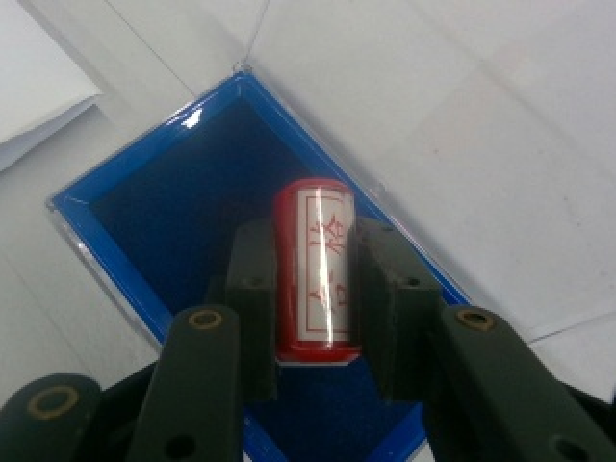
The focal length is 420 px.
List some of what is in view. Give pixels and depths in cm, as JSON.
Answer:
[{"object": "red stamp", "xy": [312, 270], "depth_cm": 9.0}]

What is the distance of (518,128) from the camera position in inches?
7.33

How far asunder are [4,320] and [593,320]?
0.212 m

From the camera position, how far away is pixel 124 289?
0.126 metres

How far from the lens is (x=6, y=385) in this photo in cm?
12.6

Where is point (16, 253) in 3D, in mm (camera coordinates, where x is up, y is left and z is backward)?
(-8, 102, -138)

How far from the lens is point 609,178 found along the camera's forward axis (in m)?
0.187

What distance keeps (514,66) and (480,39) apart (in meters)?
0.020

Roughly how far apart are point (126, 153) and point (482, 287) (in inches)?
5.44

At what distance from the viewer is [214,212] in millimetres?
139

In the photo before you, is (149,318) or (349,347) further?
(149,318)

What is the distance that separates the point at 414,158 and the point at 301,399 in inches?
4.07

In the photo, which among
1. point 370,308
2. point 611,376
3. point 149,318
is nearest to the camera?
point 370,308

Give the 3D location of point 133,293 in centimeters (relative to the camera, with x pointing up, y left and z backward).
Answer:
(-1.9, 5.4, -12.6)

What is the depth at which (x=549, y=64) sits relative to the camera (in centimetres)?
19.9

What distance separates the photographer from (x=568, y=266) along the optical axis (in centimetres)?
17.1

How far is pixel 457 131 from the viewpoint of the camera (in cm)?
18.0
